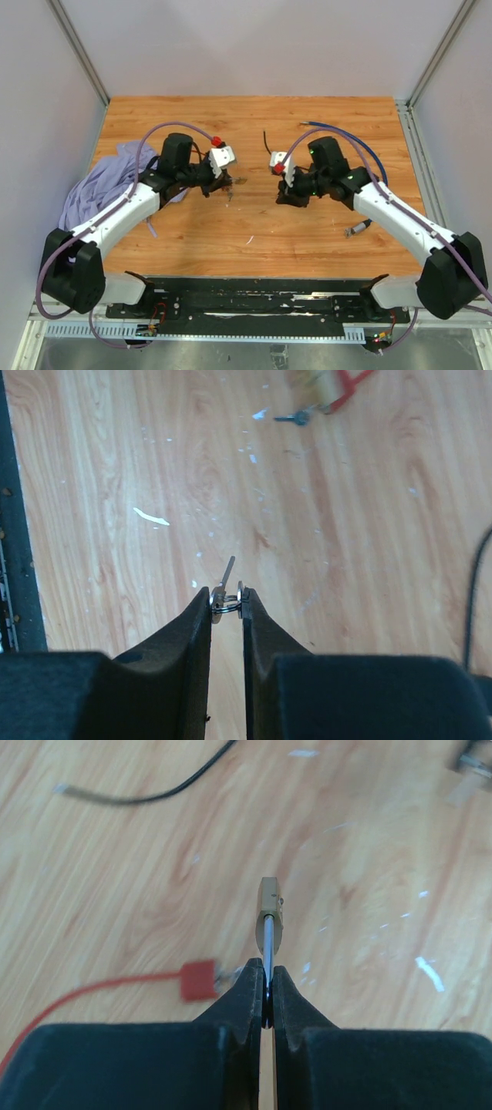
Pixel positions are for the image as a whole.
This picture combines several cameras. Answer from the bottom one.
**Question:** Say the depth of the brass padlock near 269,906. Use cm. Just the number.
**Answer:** 15.0

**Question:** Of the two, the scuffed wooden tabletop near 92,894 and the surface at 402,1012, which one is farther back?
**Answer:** scuffed wooden tabletop near 92,894

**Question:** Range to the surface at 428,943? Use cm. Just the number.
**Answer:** 28.1

